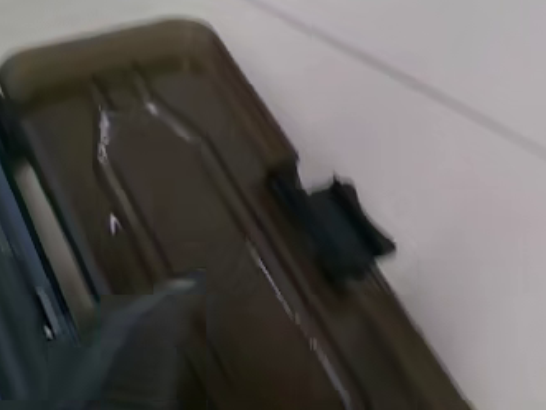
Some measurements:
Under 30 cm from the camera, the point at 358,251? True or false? True.
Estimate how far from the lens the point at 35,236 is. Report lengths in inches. 7.8 in.
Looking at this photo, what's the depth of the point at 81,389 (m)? Somewhere near 0.066 m.
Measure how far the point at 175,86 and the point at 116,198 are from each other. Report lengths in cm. Straight line: 5.9 cm.
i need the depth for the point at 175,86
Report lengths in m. Its depth is about 0.255 m.
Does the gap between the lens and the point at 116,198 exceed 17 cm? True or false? True.
